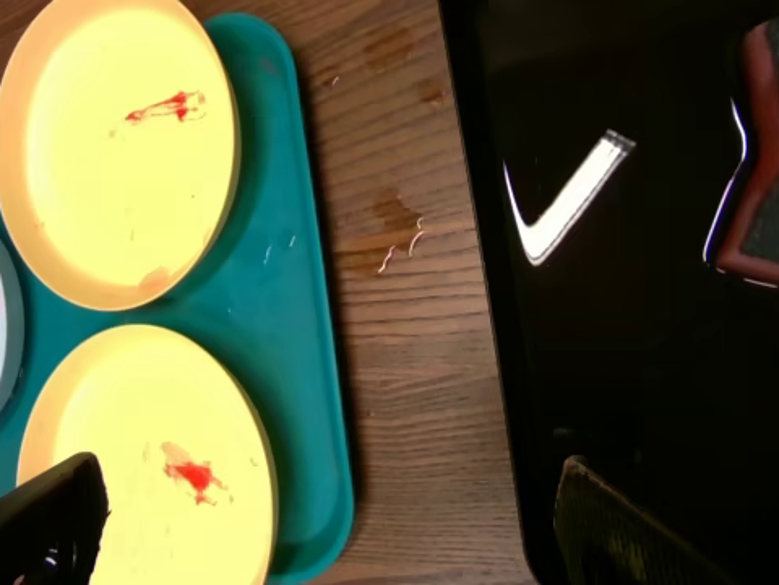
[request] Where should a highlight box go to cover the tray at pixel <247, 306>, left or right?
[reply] left
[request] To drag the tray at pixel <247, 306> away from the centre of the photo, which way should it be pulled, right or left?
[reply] left
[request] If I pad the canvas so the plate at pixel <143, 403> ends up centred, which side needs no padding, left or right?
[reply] right
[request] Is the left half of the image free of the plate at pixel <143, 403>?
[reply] no
